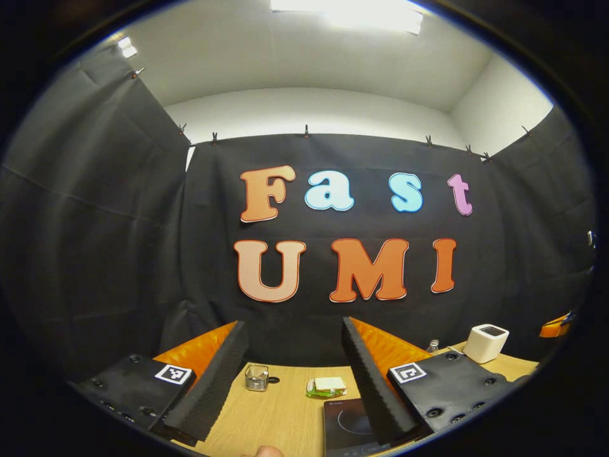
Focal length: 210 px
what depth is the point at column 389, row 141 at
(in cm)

108.6 centimetres

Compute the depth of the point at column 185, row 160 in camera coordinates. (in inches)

38.9 inches

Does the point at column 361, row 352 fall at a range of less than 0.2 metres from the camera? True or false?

true

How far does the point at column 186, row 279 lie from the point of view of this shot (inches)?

33.3 inches

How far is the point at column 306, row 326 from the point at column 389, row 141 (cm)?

125.4 centimetres

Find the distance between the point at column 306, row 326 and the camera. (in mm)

806 millimetres

